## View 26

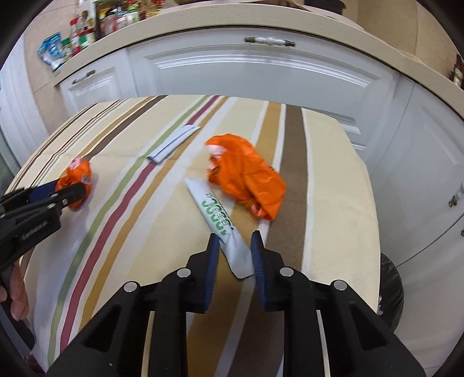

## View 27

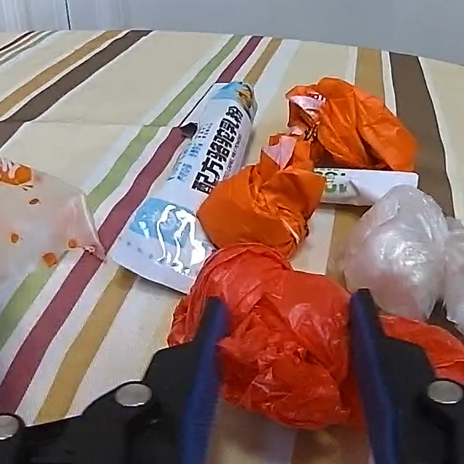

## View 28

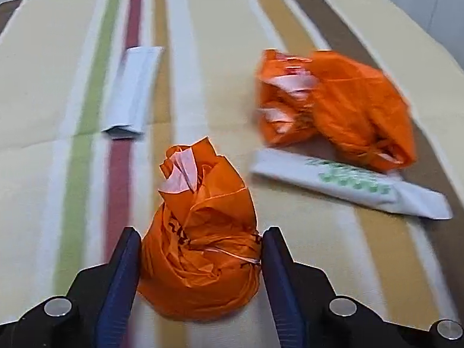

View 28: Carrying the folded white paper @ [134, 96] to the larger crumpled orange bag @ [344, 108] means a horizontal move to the right in the frame.
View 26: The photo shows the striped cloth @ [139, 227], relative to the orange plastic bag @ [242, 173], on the left.
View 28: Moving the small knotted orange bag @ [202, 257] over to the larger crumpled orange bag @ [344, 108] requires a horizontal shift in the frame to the right.
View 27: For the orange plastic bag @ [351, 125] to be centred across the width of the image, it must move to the left.
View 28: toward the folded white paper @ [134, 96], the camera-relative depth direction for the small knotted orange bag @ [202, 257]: farther
